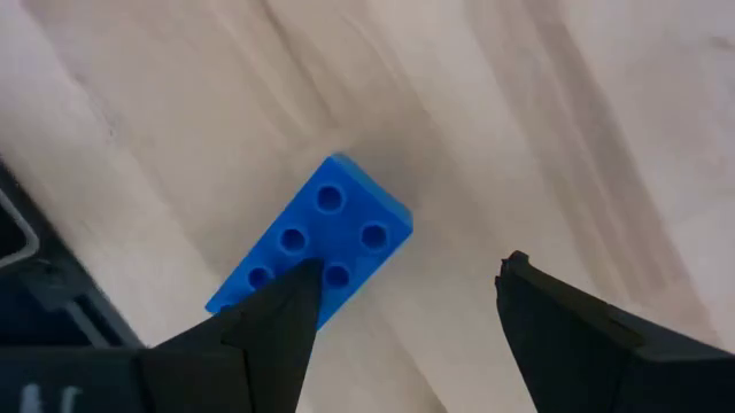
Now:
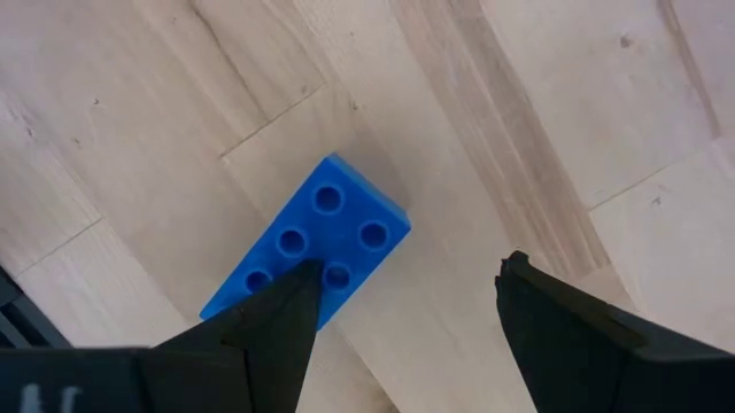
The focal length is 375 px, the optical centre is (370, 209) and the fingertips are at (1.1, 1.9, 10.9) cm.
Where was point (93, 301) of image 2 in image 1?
[157, 293]
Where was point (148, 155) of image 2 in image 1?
[217, 156]
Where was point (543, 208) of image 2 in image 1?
[617, 219]
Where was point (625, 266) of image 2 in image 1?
[707, 284]
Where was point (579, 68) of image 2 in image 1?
[661, 70]
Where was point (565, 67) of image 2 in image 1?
[646, 69]
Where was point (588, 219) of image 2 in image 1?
[666, 233]
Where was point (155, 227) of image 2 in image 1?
[218, 223]
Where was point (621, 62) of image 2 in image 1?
[711, 64]
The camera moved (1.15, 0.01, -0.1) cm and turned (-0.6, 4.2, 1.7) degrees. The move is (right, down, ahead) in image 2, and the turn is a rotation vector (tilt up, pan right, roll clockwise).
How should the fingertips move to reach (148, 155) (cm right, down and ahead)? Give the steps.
Same point in image 1: (217, 156)
Lens distortion: small
Without the rotation = (217, 156) rotated by (0.6, -4.2, -1.7) degrees = (182, 155)
Parallax in x = 182 − 148 = 34 px
Pixels from centre = 182 − 370 = -188 px
Depth = (focal length × move right − pixels from centre × move ahead) ÷ parallax = (375 × 1.15 − (-188) × (-0.1)) ÷ 34 = (431.25 − 18.8) ÷ 34 = 412.45 ÷ 34 = 12.1 cm
Right of the camera = (x − centre x) × depth ÷ focal length = (148 − 370) × 12.1 ÷ 375 = -7.2 cm
Down from the camera = (y − centre y) × depth ÷ focal length = (155 − 209) × 12.1 ÷ 375 = -1.7 cm
From the fingertips = (right, down, depth) − fingertips = (-7.2, -1.7, 12.1) − (1.1, 1.9, 10.9) = (-8.3, -3.6, 1.2) cm
Would closing now pinch that exact spot? no
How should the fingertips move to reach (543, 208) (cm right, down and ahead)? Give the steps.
Same point in image 1: (617, 219)
Lens distortion: small
Without the rotation = (617, 219) rotated by (0.6, -4.2, -1.7) degrees = (579, 208)
Parallax in x = 579 − 543 = 36 px
Pixels from centre = 579 − 370 = 209 px
Depth = (focal length × move right − pixels from centre × move ahead) ÷ parallax = (375 × 1.15 − 209 × (-0.1)) ÷ 36 = (431.25 − (-20.9)) ÷ 36 = 452.15 ÷ 36 = 12.6 cm
Right of the camera = (x − centre x) × depth ÷ focal length = (543 − 370) × 12.6 ÷ 375 = 5.8 cm
Down from the camera = (y − centre y) × depth ÷ focal length = (208 − 209) × 12.6 ÷ 375 = 0.0 cm
From the fingertips = (right, down, depth) − fingertips = (5.8, 0.0, 12.6) − (1.1, 1.9, 10.9) = (4.7, -1.9, 1.7) cm
Would closing now pinch that exact spot? no
